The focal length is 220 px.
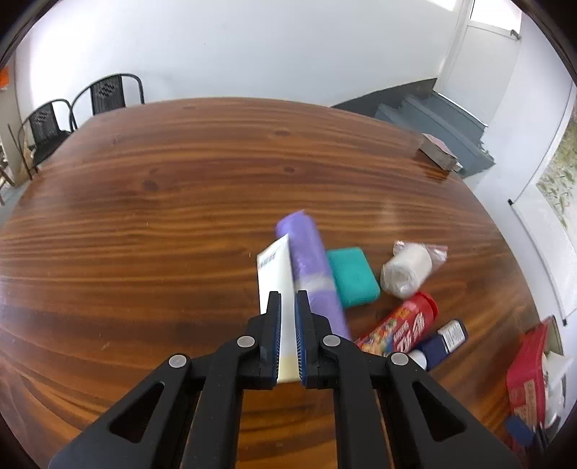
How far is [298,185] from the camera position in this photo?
25.2 cm

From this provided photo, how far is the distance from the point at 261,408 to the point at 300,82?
1.743 meters

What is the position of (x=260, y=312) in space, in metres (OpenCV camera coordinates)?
(-0.018, 0.052, 0.155)

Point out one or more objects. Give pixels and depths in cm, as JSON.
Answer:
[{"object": "red snack can", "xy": [397, 330], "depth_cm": 12.9}, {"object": "white tube", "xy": [276, 267], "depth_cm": 15.0}, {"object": "white wrapped roll", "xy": [408, 272], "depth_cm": 15.7}, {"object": "blue bottle", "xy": [445, 339], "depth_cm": 13.5}, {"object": "teal case", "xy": [353, 276], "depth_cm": 16.7}, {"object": "purple bag roll", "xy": [312, 267], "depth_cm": 14.6}]

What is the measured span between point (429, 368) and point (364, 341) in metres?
0.068

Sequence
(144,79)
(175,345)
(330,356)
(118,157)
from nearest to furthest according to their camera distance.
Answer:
1. (330,356)
2. (175,345)
3. (118,157)
4. (144,79)

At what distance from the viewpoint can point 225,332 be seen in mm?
141

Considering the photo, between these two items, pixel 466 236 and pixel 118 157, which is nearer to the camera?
pixel 118 157

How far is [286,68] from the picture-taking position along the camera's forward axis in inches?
47.88

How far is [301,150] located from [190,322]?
0.885 ft

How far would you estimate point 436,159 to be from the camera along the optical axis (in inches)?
16.71

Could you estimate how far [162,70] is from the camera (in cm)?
104.5

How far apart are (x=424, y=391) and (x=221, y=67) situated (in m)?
1.732

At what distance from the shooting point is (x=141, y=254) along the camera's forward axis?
0.533ft

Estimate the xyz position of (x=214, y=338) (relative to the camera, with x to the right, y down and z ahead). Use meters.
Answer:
(-0.048, 0.067, 0.136)

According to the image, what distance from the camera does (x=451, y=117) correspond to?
1.159 m

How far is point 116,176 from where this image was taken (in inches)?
8.48

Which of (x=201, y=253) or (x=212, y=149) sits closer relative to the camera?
(x=201, y=253)
